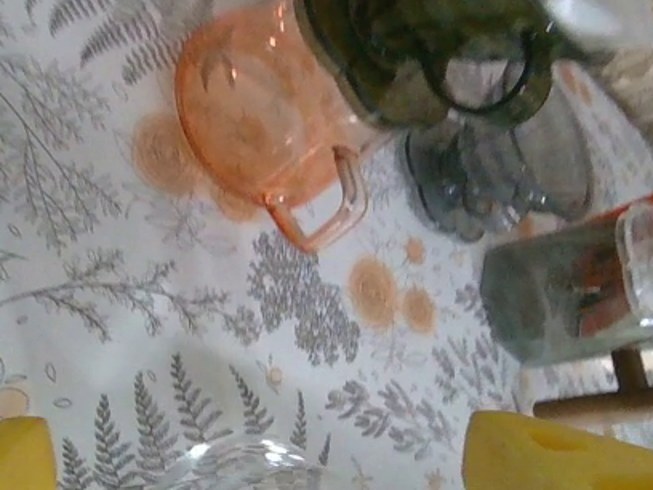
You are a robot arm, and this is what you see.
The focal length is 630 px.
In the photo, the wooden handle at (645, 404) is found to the right of the gripper.
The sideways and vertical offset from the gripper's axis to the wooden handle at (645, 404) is 0.231 metres to the right and 0.187 metres down.
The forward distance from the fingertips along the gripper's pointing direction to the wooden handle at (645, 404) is 0.209 metres.
